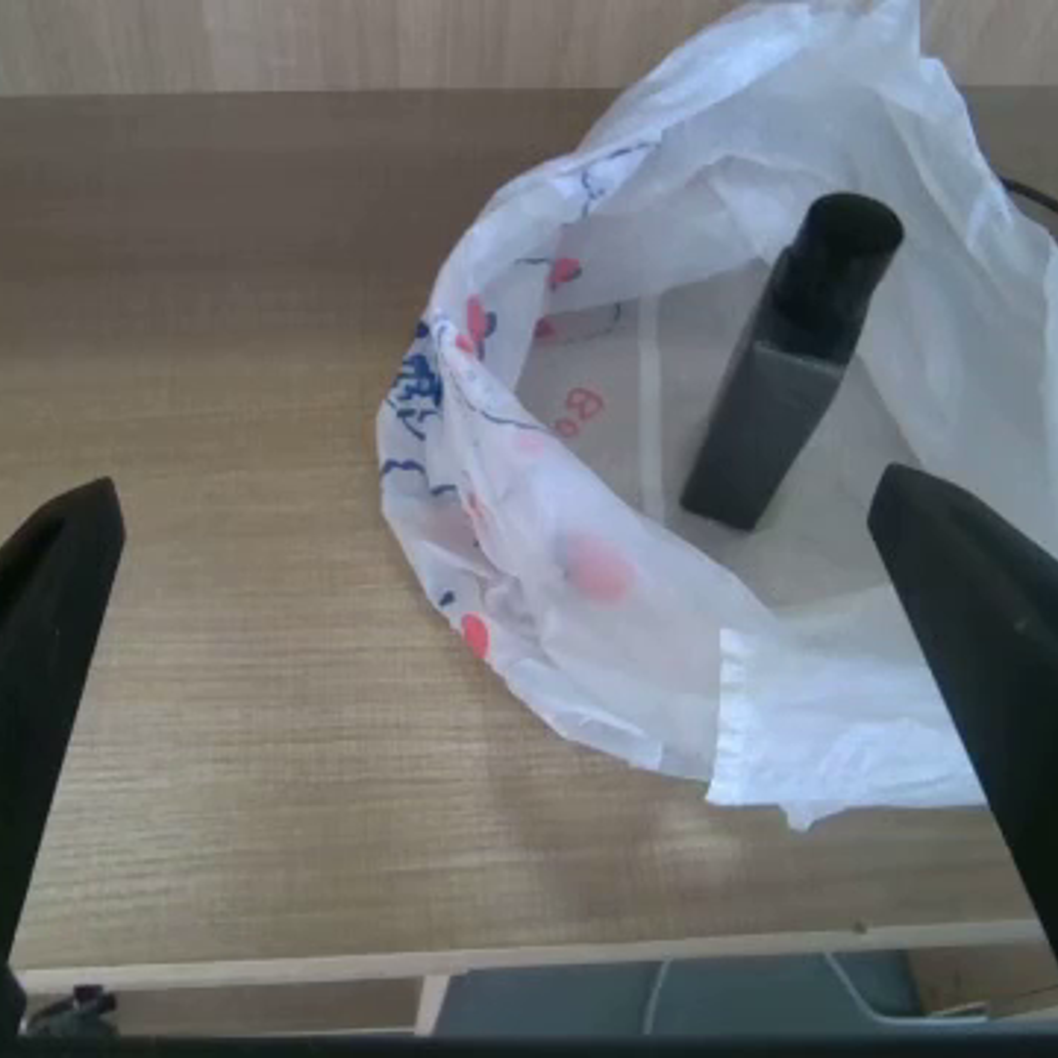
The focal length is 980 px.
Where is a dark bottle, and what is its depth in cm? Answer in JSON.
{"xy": [797, 342], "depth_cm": 31.1}
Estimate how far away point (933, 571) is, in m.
0.114
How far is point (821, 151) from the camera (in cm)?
40.2
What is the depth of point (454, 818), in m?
0.316
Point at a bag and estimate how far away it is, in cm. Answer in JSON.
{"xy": [700, 645], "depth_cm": 27.7}
